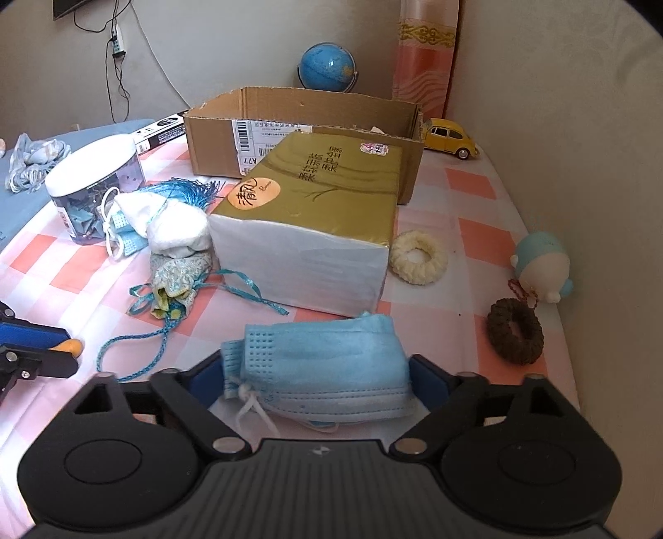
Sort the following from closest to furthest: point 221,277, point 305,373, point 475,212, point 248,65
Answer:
point 305,373, point 221,277, point 475,212, point 248,65

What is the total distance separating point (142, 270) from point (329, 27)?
3.888 ft

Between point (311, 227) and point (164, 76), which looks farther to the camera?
point (164, 76)

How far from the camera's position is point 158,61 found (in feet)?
3.32

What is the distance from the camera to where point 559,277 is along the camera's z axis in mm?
170

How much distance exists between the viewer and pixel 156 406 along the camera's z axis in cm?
7.4

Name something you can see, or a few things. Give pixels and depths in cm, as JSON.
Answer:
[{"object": "gold tissue pack", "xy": [323, 195], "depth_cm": 16.1}, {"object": "open cardboard box", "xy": [290, 108], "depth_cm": 34.2}, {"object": "plush toy", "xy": [539, 265], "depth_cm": 17.6}]

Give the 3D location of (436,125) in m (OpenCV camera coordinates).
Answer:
(0.149, -0.211, 0.353)

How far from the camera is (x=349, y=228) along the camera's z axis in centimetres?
14.5

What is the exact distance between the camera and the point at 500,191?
0.31m

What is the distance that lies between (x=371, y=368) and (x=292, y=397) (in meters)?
0.03

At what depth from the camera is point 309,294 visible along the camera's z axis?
172mm

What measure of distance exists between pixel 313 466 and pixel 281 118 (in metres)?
0.40

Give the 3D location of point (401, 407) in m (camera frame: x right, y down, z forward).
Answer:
(0.033, 0.051, 0.119)

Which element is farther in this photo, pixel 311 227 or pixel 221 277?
pixel 221 277

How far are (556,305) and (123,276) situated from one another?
0.34m

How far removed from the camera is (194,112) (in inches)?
10.12

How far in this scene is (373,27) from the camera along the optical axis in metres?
0.85
